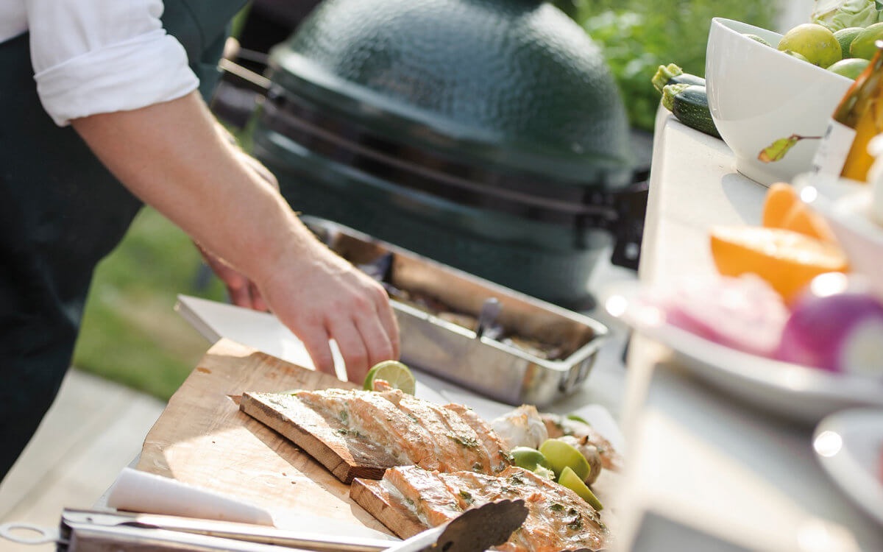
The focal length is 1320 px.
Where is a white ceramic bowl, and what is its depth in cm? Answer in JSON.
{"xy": [765, 98], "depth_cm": 96.4}
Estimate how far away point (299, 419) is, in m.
1.221
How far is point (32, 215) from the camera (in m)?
1.498
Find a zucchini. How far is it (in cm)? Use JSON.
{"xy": [689, 107], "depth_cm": 114.6}
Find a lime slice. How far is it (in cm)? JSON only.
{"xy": [565, 458], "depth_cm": 128.5}
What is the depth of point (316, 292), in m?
1.397
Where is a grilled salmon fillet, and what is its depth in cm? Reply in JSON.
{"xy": [411, 428], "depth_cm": 121.1}
